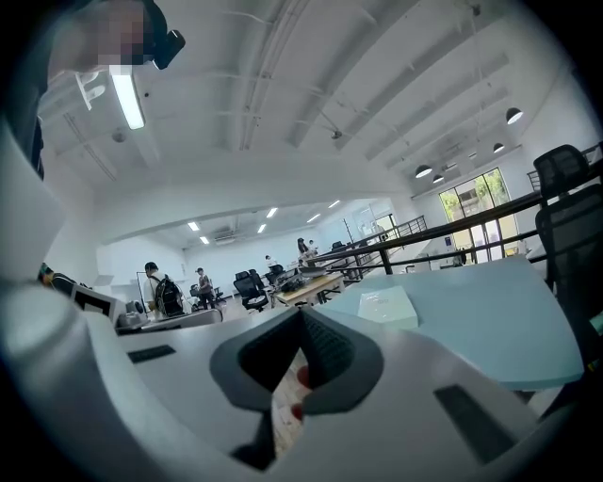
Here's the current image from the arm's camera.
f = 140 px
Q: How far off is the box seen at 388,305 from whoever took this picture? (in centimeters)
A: It's about 54.8 cm away.
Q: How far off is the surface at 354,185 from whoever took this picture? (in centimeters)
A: It's about 378.9 cm away.
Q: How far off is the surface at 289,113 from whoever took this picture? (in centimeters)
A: It's about 219.6 cm away.
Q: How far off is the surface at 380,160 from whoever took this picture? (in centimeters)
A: It's about 459.0 cm away.
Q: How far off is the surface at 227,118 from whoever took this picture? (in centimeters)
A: It's about 176.8 cm away.
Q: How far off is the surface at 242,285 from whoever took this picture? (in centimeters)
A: It's about 298.7 cm away.
